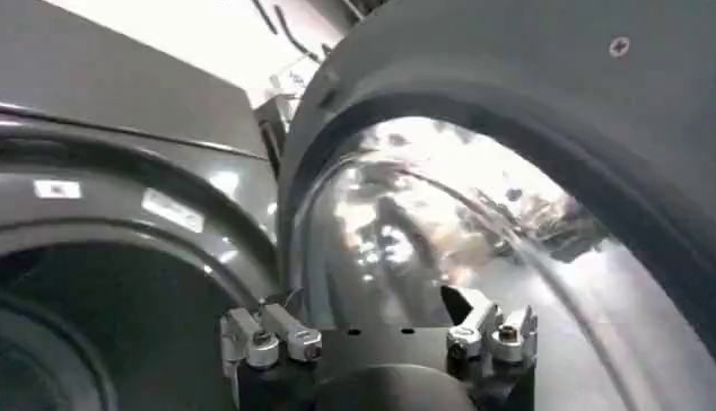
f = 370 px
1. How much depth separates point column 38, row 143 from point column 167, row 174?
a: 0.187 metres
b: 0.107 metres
b
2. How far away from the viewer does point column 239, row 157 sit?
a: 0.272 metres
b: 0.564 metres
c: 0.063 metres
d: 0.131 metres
b
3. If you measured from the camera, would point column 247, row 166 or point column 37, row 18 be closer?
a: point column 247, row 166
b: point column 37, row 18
b
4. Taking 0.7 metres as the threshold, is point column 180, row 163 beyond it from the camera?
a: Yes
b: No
b
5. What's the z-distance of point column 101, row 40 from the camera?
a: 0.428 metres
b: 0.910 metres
a
